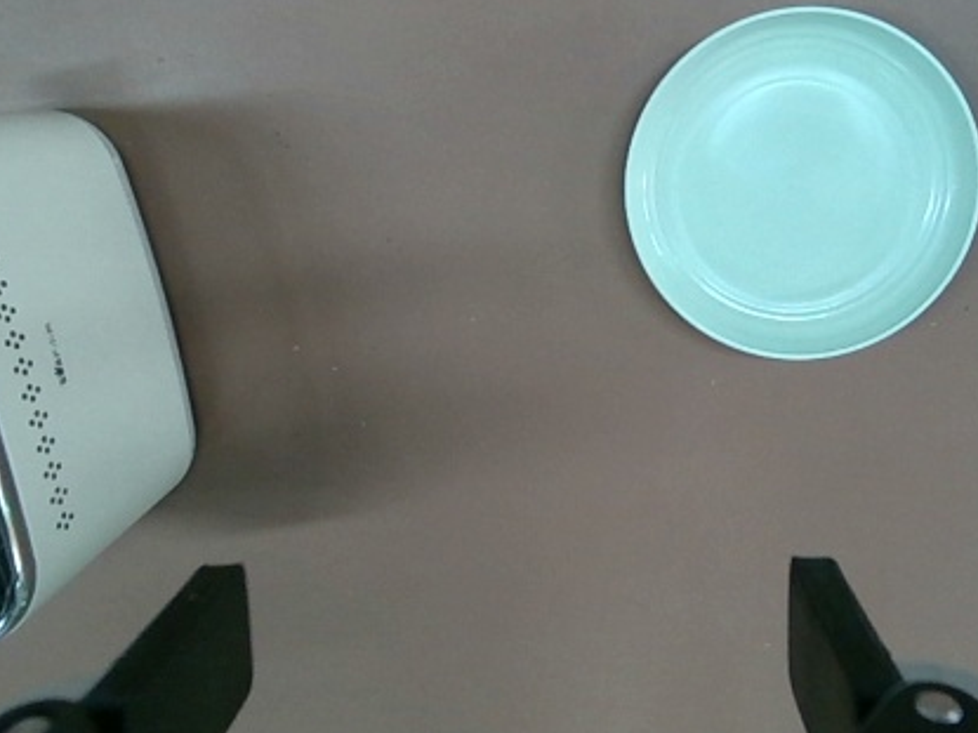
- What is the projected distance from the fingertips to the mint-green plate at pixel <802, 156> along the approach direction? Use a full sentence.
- Along where the gripper points, the separation between its tips and the mint-green plate at pixel <802, 156> is 37.0cm.
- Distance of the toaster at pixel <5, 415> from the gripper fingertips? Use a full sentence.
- The toaster at pixel <5, 415> is located 35.3cm from the end effector's fingertips.
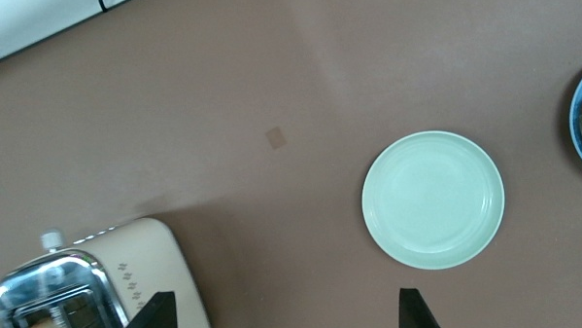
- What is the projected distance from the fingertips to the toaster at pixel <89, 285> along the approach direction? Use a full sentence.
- Along where the gripper points, the separation between its tips and the toaster at pixel <89, 285> is 25.3cm.
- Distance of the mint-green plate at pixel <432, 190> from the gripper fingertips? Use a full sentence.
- The mint-green plate at pixel <432, 190> is located 42.9cm from the end effector's fingertips.
